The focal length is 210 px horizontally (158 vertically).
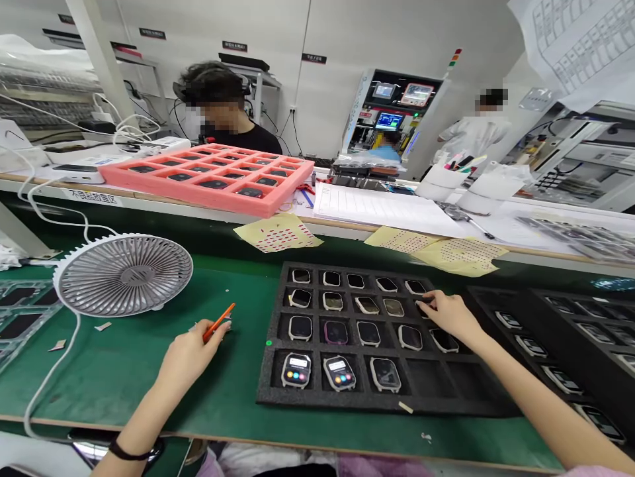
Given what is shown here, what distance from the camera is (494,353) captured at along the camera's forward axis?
0.33 m

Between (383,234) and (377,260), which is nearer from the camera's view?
(383,234)

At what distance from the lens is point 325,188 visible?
1.671 feet

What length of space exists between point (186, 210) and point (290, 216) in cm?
19.8

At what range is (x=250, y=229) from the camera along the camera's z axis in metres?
0.41

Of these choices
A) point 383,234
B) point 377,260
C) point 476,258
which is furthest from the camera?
point 377,260

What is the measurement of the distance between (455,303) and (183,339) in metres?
0.47

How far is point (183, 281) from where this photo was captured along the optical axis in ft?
1.22

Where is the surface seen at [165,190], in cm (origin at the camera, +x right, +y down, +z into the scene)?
(-25.5, -10.8, 33.6)

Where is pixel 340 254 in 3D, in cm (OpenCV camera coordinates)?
(8.9, 8.3, 85.6)

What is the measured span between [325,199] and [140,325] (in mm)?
482

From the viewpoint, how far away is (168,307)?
1.320 feet

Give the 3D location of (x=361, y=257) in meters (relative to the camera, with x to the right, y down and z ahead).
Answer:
(0.178, 0.102, 0.887)

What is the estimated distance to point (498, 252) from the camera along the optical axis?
44.6cm

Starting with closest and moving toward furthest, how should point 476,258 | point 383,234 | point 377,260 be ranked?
point 383,234 < point 476,258 < point 377,260

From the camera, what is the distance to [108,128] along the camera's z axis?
1.596 feet

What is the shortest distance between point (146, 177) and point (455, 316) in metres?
0.61

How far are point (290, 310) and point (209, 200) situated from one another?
11.53 inches

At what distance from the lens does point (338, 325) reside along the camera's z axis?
1.238 feet

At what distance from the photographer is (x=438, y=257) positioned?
464 mm

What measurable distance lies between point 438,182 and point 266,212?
469 mm

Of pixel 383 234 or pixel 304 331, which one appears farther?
pixel 383 234
